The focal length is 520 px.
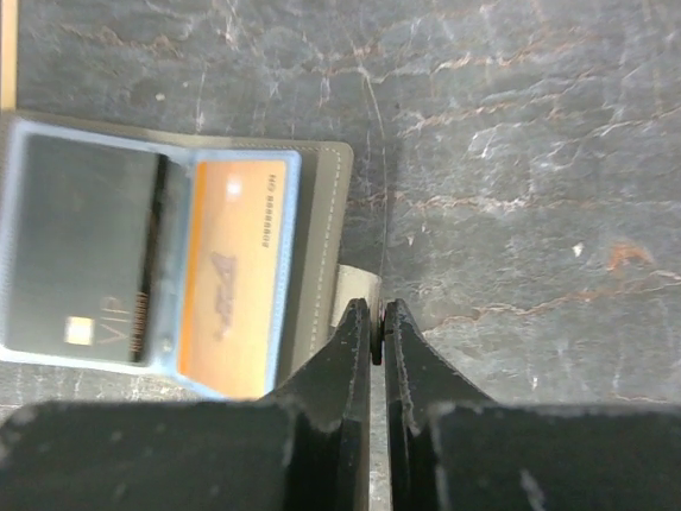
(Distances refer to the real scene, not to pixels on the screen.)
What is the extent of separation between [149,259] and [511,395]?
16.3 centimetres

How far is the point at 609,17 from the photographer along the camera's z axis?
0.683ft

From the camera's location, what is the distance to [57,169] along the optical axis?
0.214 meters

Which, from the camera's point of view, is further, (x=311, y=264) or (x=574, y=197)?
(x=574, y=197)

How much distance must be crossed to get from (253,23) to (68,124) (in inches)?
3.49

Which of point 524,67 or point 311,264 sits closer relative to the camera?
point 311,264

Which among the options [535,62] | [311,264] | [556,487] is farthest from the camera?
[535,62]

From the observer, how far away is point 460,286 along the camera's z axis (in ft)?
0.715

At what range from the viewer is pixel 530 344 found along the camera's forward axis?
0.713ft

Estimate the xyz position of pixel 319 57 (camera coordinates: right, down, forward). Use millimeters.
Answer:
(-8, -83, 217)

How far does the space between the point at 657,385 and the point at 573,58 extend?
148mm

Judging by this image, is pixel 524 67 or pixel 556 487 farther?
pixel 524 67

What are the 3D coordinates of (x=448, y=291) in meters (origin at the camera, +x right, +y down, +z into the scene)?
(0.047, 0.016, 0.218)

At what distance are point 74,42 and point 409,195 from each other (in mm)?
154

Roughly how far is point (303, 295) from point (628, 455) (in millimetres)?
143

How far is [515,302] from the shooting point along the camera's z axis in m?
0.217

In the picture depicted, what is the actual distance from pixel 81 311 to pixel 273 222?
0.317ft

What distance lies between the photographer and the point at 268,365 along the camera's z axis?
0.169 meters

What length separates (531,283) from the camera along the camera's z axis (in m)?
0.216

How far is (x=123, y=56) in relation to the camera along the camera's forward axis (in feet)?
0.728

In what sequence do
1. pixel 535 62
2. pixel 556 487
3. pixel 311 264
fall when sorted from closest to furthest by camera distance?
1. pixel 556 487
2. pixel 311 264
3. pixel 535 62

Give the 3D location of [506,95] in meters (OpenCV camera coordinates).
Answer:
(0.071, -0.068, 0.213)

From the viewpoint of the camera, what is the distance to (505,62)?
21.2 centimetres
